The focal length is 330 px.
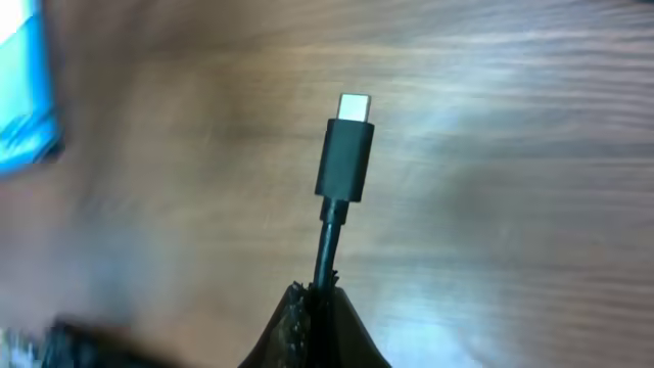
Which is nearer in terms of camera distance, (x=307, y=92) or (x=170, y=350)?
(x=307, y=92)

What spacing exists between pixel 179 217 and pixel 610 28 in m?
0.408

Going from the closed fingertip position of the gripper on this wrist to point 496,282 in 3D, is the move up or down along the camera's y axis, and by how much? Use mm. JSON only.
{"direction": "down", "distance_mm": 44}

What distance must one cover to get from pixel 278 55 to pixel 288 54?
10mm

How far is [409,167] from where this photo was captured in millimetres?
270

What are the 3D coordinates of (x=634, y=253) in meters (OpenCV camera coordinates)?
(0.210, 0.048, 0.222)

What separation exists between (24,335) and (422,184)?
0.699 meters

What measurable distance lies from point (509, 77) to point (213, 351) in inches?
16.08

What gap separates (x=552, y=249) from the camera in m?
0.240

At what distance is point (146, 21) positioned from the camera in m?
0.353

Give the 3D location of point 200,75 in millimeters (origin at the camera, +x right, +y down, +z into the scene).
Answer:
(-125, -109, 336)

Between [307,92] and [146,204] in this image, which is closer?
[307,92]

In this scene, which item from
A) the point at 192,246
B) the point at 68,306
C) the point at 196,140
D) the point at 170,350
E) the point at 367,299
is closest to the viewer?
the point at 367,299

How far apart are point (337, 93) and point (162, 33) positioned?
20.8 cm

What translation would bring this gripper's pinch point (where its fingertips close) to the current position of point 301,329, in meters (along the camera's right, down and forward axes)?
(-0.004, -0.005, -0.028)

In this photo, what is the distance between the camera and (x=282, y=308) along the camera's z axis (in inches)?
2.98

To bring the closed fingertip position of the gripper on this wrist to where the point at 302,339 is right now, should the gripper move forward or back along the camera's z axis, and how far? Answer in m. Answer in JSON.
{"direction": "back", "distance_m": 0.032}

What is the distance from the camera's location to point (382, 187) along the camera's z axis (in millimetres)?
280

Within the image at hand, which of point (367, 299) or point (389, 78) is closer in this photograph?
point (389, 78)

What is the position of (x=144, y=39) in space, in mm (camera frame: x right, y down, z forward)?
(-195, -156, 358)

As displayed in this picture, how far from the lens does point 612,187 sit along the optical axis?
221 mm

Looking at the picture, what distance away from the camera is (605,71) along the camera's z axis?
21.3 cm

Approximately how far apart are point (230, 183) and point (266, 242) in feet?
0.232

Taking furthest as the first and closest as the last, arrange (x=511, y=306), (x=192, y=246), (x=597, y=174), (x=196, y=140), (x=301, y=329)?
(x=192, y=246), (x=196, y=140), (x=511, y=306), (x=597, y=174), (x=301, y=329)

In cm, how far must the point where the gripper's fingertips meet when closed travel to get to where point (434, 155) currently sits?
19.6

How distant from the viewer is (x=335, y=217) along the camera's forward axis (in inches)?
3.50

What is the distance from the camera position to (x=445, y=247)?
26.9cm
